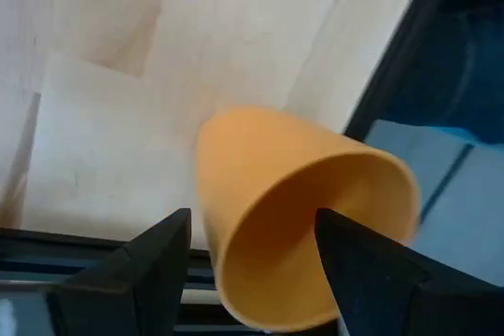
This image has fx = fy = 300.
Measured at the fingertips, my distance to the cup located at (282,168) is 2.6 cm.
